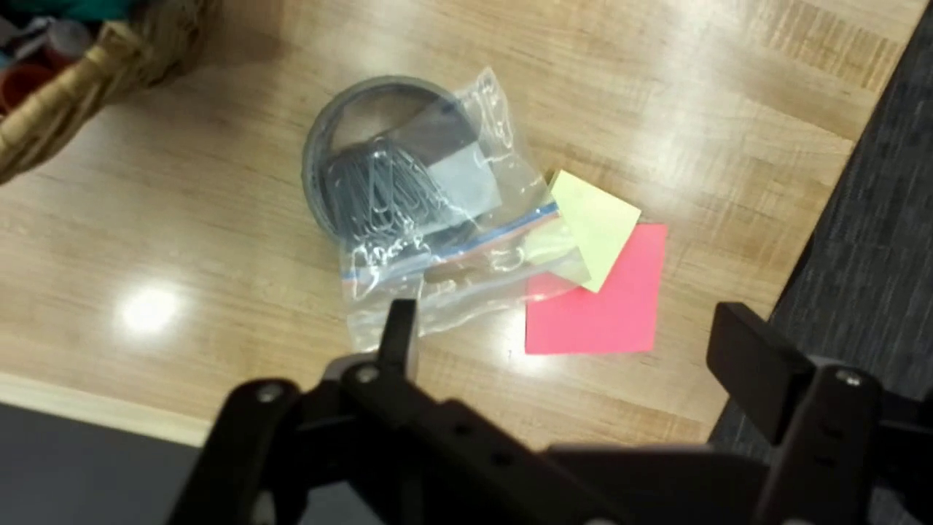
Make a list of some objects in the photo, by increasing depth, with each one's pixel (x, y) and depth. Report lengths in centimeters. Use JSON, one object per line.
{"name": "wicker basket", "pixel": [166, 39], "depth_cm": 20.5}
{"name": "gray tape roll", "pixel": [319, 157], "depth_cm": 23.1}
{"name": "clear plastic zip bag", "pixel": [447, 208], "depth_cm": 24.0}
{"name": "yellow sticky note", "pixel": [600, 223], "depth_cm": 29.1}
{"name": "pink sticky note", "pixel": [619, 318], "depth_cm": 31.6}

